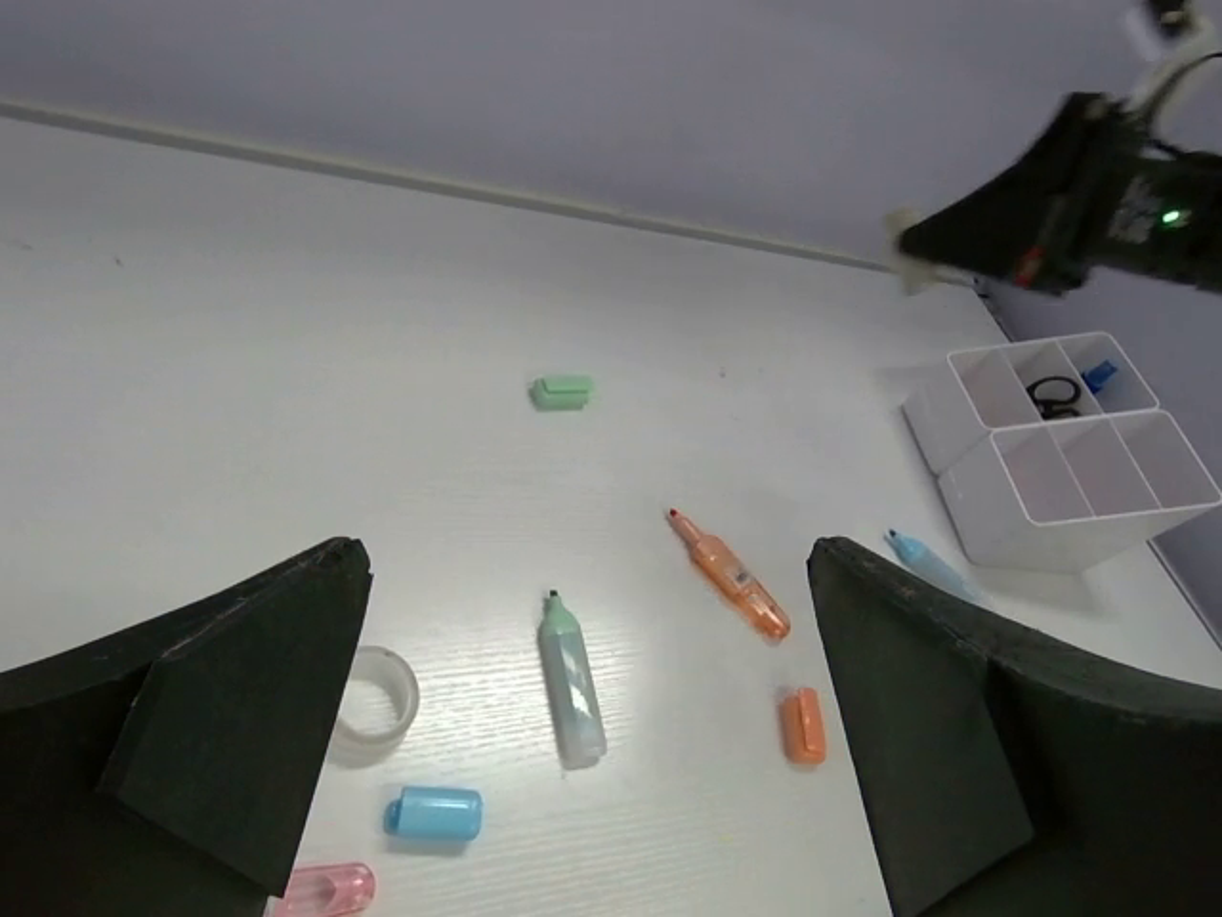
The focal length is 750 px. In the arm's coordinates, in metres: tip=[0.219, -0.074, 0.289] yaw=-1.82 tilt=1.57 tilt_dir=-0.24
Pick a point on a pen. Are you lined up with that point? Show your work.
Pen: pixel (715, 558)
Where the gripper would land, going straight down: (398, 853)
Gap right in the image: about 0.179 m
Gap up in the image: about 0.198 m
Image right, in the arm's axes = (cos(yaw), sin(yaw)) = (cos(-1.82), sin(-1.82)) = (-0.247, -0.969)
Image up, in the arm's axes = (-sin(yaw), cos(yaw)) = (0.969, -0.247)
Move = gap right * image right + gap up * image up = 0.179 * (-0.247, -0.969) + 0.198 * (0.969, -0.247) = (0.148, -0.222) m
Target = tip + move = (0.219, -0.074) + (0.148, -0.222) = (0.367, -0.296) m
Length of the move = sqrt(0.148^2 + (-0.222)^2) = 0.267 m
Lined up (within 0.02 m)? 0.267 >= 0.02, so no
